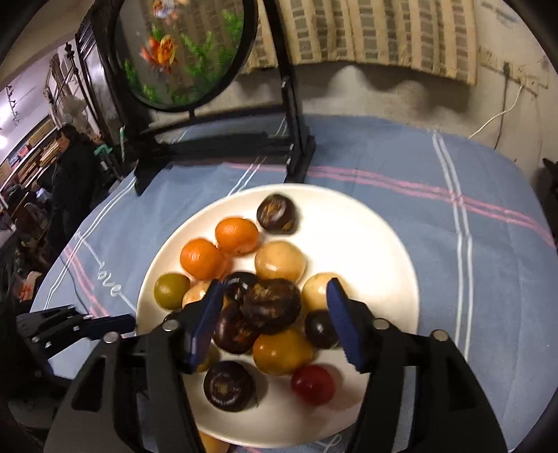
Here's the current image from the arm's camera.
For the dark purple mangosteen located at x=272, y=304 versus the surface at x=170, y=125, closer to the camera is the dark purple mangosteen located at x=272, y=304.
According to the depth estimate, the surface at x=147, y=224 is 30.3 centimetres from the camera.
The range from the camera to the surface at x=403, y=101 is 64.6 centimetres.
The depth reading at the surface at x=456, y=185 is 21.1 centimetres.
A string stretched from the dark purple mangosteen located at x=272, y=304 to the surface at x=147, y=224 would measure 27.5 centimetres.
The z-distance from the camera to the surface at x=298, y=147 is 27.6 centimetres.
